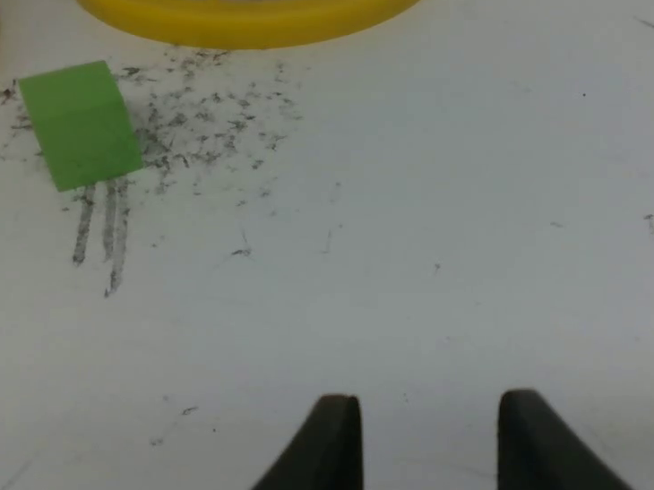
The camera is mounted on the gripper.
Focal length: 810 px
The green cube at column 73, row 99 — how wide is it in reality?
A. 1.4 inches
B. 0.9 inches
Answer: A
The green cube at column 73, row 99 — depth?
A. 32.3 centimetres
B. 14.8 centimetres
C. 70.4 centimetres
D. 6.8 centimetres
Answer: A
